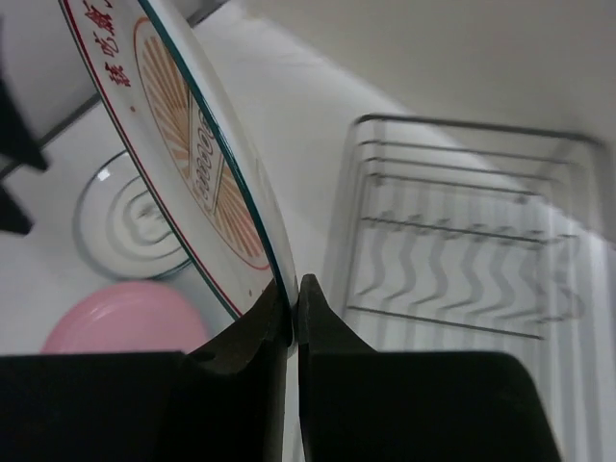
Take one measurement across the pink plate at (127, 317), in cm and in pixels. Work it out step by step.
Real size ≈ 15.8 cm
Opposite edges: (63, 317), (199, 316)
Size in pixels = √((199 − 63)² + (317 − 316)²) = 136 px
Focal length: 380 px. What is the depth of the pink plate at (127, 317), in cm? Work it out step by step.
Depth = focal length × real size / size in pixels = 380 × 15.8 / 136 = 44.1 cm
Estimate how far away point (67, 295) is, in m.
0.479
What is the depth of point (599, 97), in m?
0.325
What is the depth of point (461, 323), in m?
0.421
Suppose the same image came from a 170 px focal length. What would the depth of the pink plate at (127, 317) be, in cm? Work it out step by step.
Depth = focal length × real size / size in pixels = 170 × 15.8 / 136 = 19.8 cm
